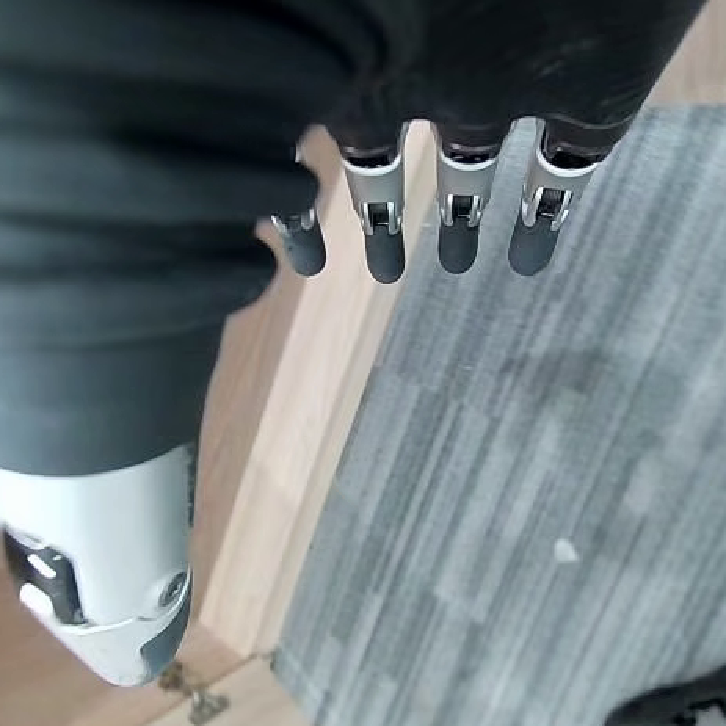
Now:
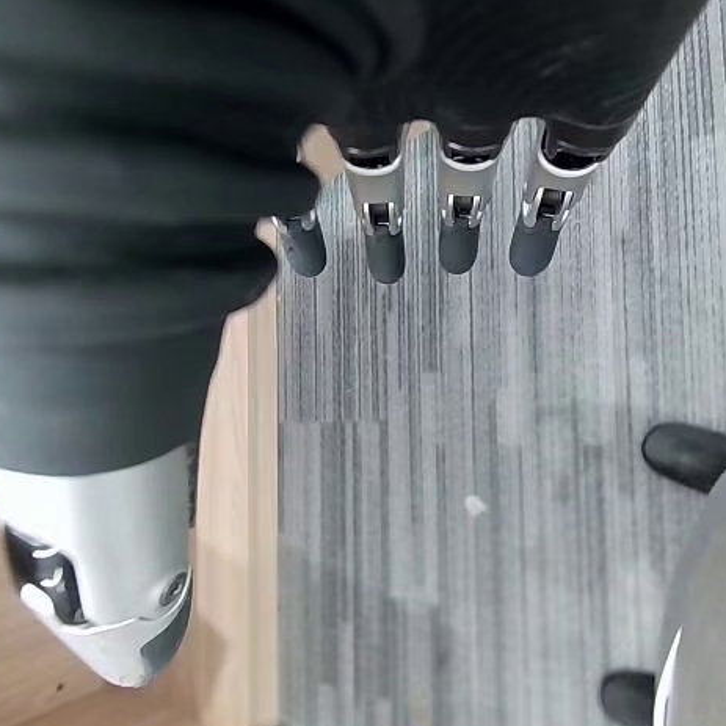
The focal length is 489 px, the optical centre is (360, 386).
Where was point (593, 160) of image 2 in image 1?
on the gripper
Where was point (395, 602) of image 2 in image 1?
[437, 600]
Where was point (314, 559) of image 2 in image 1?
[364, 519]
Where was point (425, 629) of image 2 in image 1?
[460, 638]
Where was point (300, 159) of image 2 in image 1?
on the gripper
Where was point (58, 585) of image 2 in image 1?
on the gripper
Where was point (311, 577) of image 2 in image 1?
[353, 535]
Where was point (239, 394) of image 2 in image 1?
[344, 325]
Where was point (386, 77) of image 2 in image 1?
on the gripper
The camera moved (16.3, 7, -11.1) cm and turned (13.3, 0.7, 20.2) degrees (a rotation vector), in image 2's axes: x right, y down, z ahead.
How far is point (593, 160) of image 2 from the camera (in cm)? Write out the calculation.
Match in image 1: it moves with the camera, so can't triangulate
Depth ≈ 12.3 cm
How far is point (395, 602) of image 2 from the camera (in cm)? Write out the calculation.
Match in image 1: (437, 600)
Lens distortion: small
With the camera's turn undone = (437, 600) rotated by (-13.3, -0.7, -20.2) degrees = (541, 703)
Shift in x = 541 - 395 = 146 px
Pixels from centre = 541 - 360 = 181 px
Depth = (focal length · move right - pixels from centre · move ahead) / shift = (489 · 16.3 - 181 · (-11.1)) / 146 = (7970.7 - (-2009.1)) / 146 = 9979.8 / 146 = 68.4 cm
